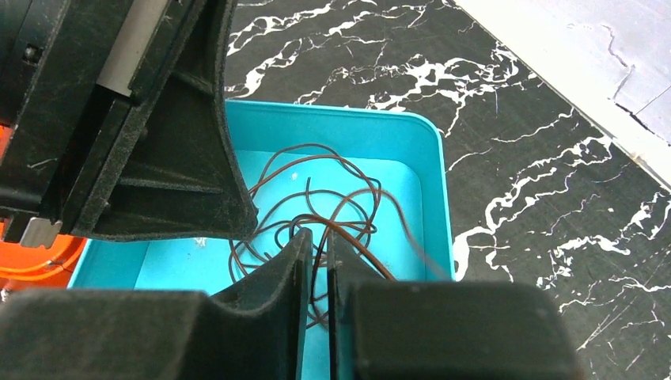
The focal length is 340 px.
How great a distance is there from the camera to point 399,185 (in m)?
0.25

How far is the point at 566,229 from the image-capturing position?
0.24 meters

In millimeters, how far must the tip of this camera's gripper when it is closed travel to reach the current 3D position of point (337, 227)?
81

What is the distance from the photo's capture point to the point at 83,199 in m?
0.10

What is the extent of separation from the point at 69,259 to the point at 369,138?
0.18m

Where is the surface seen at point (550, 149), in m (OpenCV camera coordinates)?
(0.173, -0.036, 0.276)

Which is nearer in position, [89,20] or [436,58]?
[89,20]

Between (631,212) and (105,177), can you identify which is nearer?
(105,177)

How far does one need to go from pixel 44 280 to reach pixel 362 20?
1.078ft

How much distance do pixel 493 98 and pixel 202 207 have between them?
10.35 inches

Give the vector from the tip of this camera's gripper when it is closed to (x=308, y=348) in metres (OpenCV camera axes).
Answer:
(-0.009, 0.074, 0.052)

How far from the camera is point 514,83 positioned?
30.9 centimetres

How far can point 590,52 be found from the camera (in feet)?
0.96

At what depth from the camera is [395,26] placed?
341mm

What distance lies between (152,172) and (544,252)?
242 millimetres

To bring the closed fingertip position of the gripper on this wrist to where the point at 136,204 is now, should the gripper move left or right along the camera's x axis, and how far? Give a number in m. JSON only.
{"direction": "left", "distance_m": 0.068}

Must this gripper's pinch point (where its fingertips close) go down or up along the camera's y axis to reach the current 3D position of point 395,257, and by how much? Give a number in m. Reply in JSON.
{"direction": "down", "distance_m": 0.025}

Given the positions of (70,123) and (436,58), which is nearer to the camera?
(70,123)

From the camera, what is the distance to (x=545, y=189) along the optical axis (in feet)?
0.85

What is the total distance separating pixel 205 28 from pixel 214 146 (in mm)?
44

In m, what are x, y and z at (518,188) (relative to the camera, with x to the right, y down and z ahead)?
(0.138, -0.004, 0.257)

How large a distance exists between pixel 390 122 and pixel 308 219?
8.5 centimetres

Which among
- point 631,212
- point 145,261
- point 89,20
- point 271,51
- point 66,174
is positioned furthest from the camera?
point 271,51

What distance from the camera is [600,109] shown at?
0.29 meters

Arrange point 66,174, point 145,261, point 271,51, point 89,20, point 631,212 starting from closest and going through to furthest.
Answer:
point 89,20 < point 66,174 < point 145,261 < point 631,212 < point 271,51

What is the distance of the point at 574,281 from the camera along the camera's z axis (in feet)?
0.74

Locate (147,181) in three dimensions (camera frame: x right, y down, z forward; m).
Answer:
(-0.066, -0.004, 0.120)
